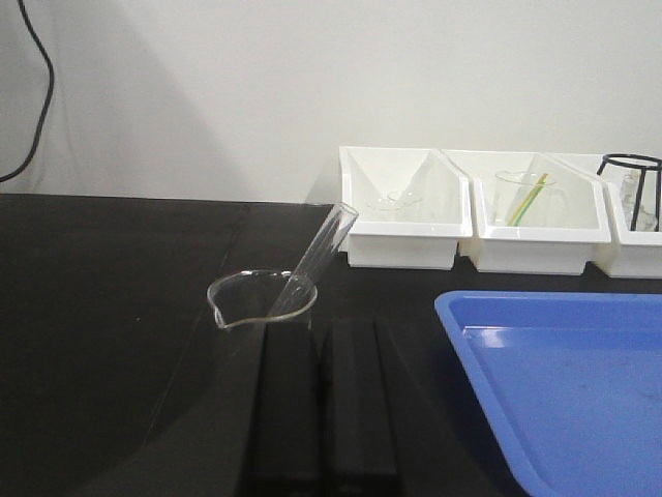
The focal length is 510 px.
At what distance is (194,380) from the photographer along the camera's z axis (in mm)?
424

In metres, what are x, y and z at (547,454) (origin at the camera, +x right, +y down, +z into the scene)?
(0.155, 0.153, 0.350)

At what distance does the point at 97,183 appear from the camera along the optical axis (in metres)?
0.89

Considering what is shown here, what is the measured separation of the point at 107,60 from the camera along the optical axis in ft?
2.69

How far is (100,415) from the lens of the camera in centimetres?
38.4

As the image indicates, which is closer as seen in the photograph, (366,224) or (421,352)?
(421,352)

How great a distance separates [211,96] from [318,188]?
0.760ft

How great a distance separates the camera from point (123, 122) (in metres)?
0.85

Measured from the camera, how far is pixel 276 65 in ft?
2.67

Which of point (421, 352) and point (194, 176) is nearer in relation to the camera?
point (421, 352)

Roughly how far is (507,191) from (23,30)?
0.76 m

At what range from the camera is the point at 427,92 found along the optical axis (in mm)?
825

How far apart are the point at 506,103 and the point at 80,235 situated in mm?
677

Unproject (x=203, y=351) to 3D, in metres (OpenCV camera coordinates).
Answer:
(-0.105, 0.112, 0.463)

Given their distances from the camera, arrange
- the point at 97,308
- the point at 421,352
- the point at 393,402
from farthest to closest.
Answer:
the point at 97,308
the point at 421,352
the point at 393,402

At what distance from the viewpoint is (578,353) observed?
18.48 inches

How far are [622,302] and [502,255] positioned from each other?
0.477ft
